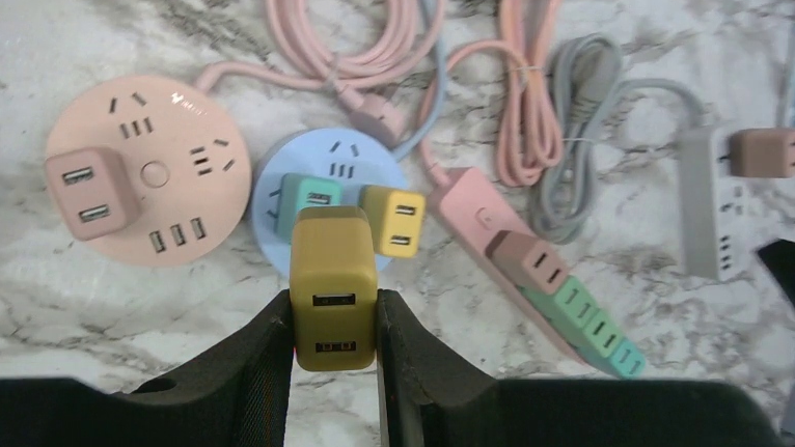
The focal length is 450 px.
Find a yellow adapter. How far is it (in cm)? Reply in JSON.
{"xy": [331, 247], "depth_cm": 14.1}
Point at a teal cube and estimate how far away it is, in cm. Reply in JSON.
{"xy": [307, 191], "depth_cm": 24.0}
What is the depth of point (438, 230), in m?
0.36
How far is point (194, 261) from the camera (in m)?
0.30
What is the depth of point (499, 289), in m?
0.39
